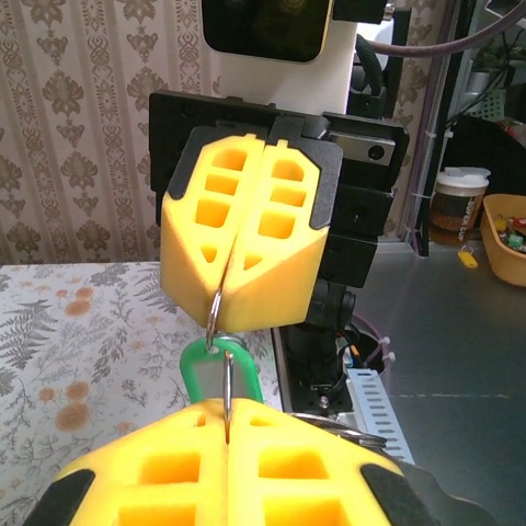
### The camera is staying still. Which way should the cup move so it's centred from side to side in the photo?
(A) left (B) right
A

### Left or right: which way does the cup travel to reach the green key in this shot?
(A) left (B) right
A

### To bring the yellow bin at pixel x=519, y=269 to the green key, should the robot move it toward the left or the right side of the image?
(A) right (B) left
B

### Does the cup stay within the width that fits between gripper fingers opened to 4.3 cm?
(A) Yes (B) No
B

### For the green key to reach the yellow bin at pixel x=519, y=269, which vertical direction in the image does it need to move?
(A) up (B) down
A

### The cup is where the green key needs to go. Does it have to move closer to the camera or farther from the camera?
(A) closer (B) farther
B

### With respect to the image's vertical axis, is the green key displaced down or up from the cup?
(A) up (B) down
B

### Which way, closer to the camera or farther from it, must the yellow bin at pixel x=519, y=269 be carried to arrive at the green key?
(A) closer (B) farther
A

